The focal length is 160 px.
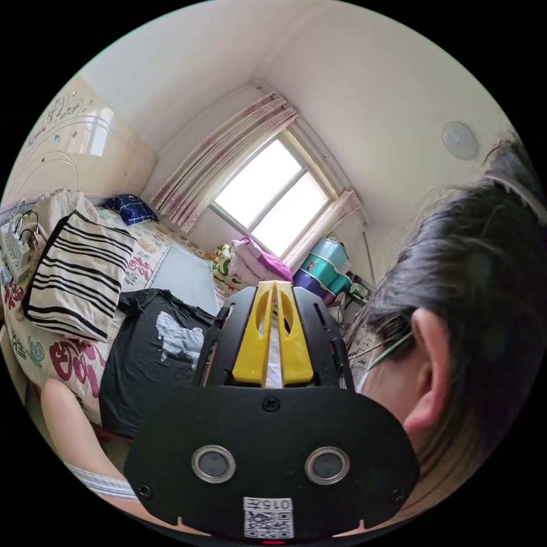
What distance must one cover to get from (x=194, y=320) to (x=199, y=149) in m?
2.311

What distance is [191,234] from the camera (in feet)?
7.354

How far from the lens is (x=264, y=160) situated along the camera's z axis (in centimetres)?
239.5

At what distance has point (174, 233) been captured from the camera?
6.778 ft

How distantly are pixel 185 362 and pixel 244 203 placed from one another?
262.2cm

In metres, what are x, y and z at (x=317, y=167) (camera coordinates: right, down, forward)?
(0.804, -2.142, 2.574)

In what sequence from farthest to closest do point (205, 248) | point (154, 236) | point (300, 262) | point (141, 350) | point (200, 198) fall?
point (300, 262) > point (205, 248) > point (200, 198) > point (154, 236) > point (141, 350)

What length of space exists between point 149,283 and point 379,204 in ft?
13.037

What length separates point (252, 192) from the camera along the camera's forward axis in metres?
2.569

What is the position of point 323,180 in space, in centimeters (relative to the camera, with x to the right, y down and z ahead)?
(98.2, -200.9, 281.8)

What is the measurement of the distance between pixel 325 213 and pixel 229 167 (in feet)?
6.790

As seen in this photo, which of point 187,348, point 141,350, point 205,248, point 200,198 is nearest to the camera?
point 141,350

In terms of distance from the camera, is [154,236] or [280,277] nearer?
[154,236]

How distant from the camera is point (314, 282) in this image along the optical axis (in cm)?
262.7

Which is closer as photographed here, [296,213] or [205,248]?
[205,248]

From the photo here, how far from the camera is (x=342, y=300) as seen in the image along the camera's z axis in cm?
267.5

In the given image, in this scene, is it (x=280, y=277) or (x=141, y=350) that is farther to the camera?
(x=280, y=277)

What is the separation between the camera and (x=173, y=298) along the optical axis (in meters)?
0.902

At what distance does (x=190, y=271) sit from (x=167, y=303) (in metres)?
0.698

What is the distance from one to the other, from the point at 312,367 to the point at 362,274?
355.2cm

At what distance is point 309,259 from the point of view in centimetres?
294.1

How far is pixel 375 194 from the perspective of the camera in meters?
2.639

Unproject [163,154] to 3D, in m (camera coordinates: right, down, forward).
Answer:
(-1.644, -1.814, 1.546)
